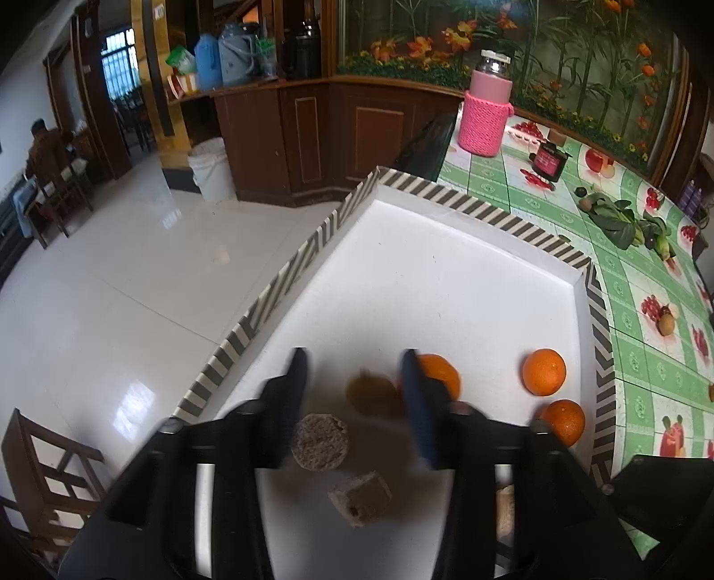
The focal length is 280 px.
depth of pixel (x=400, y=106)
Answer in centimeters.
104.0 centimeters

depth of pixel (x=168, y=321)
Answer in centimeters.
104.5 centimeters

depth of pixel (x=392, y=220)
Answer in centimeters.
23.8 centimeters

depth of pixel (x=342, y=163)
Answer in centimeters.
138.8 centimeters

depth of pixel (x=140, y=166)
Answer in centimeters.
223.2 centimeters

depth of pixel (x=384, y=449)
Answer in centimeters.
12.6 centimeters

